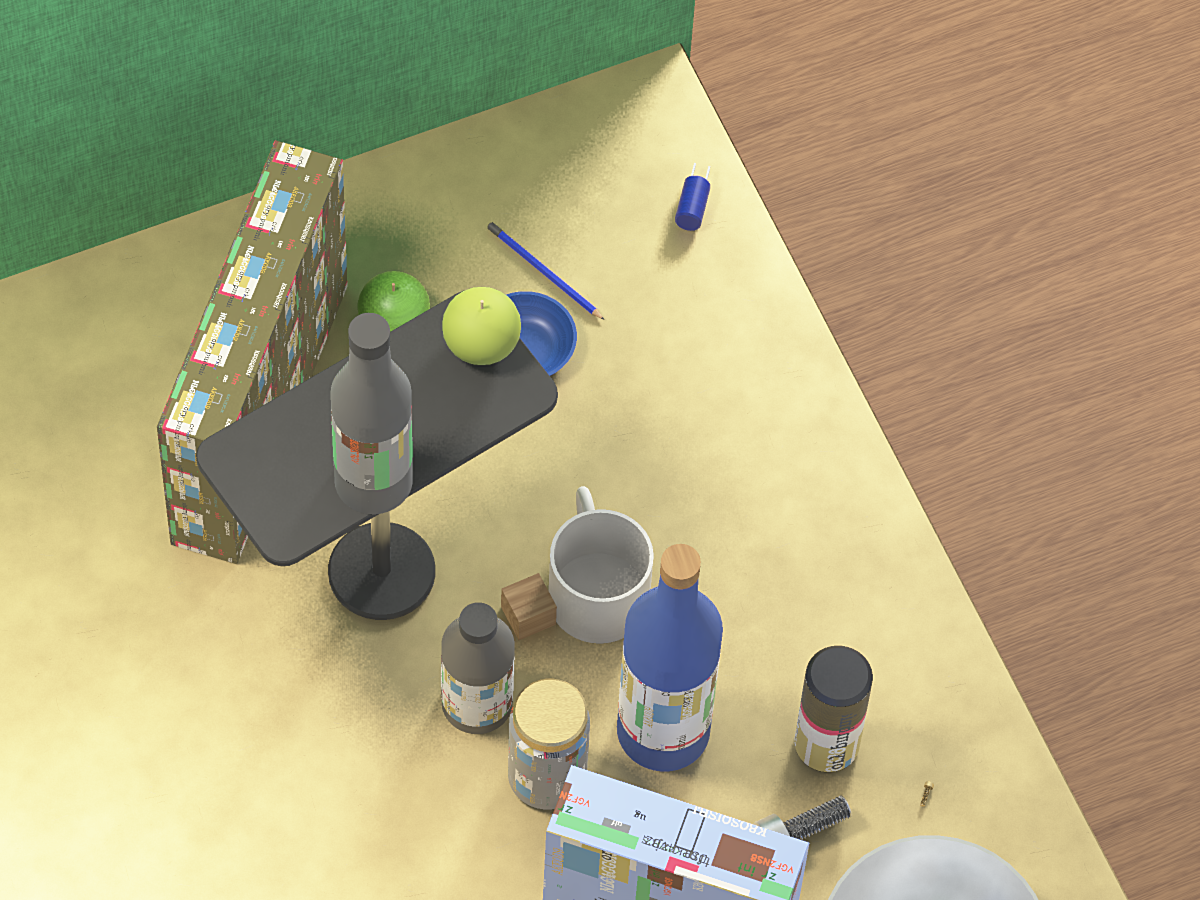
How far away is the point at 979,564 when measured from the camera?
15.685 ft

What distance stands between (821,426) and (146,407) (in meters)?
0.566

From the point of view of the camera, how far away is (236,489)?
3451mm

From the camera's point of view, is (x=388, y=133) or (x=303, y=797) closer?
(x=303, y=797)

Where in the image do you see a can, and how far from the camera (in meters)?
(833, 708), 3.525 meters

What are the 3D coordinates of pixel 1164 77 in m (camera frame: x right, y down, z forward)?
(0.636, -0.420, 5.079)

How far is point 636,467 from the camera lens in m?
3.763

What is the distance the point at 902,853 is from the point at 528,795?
301 mm

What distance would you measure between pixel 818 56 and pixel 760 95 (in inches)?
3.35

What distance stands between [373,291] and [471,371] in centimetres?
29.2

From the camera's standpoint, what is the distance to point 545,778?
3553 millimetres

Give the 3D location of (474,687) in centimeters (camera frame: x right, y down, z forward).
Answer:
(-9.9, 18.8, 356.4)

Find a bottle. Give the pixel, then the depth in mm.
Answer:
(669, 667), 3465 mm

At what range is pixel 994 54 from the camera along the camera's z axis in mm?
5086

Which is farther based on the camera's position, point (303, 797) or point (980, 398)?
point (980, 398)

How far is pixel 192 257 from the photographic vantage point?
3.845 m

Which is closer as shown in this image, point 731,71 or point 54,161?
point 54,161

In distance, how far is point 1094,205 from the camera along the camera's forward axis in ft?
16.392

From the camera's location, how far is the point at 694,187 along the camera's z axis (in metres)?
3.861
